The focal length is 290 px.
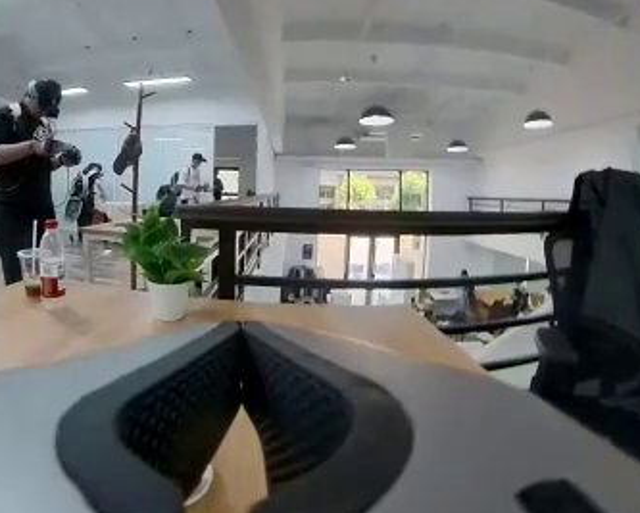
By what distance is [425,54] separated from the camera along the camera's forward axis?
417.6 cm

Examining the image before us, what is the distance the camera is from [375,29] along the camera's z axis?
3533 mm

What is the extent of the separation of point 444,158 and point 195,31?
6.208 meters

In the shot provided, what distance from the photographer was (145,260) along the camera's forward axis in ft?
1.825

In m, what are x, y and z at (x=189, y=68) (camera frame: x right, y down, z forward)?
(-2.329, -3.475, 4.255)

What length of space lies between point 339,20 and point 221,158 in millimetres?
3183

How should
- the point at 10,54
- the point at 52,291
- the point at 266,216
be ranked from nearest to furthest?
the point at 52,291 < the point at 266,216 < the point at 10,54

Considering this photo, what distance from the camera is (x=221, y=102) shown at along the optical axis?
470.5 cm

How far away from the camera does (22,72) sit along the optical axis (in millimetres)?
3032

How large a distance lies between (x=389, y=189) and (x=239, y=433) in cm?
699.9

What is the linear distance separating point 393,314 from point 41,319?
2.821 ft

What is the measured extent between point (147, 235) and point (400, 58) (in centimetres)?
534.2

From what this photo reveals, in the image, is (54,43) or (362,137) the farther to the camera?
(362,137)

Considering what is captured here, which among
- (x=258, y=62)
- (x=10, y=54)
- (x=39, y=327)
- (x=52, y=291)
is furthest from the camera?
(x=10, y=54)

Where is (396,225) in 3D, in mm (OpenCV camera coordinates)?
(240, -90, 924)

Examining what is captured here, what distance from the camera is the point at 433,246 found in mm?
7448

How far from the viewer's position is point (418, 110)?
19.782ft

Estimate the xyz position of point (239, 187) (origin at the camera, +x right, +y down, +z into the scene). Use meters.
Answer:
(-1.497, -1.281, 5.228)

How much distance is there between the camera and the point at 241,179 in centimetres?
520.1

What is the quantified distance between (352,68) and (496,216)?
16.106ft

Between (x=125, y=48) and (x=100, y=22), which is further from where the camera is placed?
(x=125, y=48)

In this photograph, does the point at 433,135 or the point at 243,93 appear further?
the point at 433,135

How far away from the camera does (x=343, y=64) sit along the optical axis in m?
4.503
